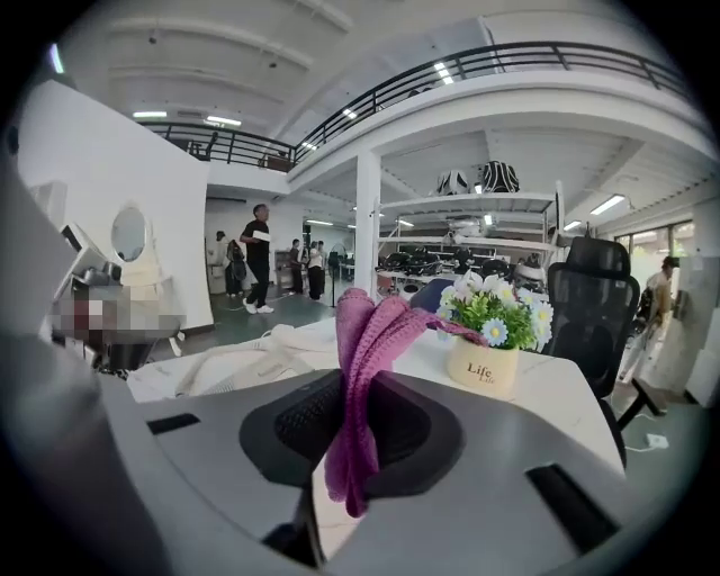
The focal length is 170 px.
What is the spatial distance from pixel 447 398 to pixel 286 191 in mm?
4381

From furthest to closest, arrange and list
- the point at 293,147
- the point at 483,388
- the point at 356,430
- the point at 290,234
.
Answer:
the point at 290,234 > the point at 293,147 > the point at 483,388 > the point at 356,430

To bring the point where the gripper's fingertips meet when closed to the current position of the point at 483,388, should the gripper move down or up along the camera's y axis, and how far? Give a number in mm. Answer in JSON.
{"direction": "down", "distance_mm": 113}

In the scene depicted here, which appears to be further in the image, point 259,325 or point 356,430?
point 259,325

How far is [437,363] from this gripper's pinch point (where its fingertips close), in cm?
28.5

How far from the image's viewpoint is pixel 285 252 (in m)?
4.468

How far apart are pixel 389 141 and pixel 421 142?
379 millimetres

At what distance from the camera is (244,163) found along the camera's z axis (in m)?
2.767

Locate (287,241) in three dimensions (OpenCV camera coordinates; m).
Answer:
(-2.054, -1.271, 4.576)

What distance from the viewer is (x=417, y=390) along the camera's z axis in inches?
2.84

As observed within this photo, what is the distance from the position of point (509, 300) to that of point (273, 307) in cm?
341.7

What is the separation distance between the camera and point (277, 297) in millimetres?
3683

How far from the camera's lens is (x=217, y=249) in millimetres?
3248

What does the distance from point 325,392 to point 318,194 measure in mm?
4656

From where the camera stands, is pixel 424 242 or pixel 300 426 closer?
pixel 300 426

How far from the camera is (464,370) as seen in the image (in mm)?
241

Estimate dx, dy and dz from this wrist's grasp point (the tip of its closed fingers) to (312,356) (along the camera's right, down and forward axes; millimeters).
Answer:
(-92, 96, 230)

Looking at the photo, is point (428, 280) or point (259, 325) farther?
point (259, 325)

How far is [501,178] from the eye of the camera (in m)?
1.105

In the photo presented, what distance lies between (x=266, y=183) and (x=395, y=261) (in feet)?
10.719

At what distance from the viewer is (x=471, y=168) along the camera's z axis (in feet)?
7.386

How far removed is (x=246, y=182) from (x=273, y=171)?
67.3 centimetres

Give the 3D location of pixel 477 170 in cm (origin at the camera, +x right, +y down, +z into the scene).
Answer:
(206.8, -201.2, 226.6)

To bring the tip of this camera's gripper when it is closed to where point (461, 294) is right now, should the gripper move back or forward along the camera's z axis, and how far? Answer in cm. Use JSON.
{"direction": "forward", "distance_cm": 14.8}

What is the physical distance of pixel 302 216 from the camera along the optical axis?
471.6 cm

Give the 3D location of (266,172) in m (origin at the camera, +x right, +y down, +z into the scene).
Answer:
(-2.017, -2.453, 3.015)

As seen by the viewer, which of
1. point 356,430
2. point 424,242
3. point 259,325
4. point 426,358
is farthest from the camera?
point 259,325
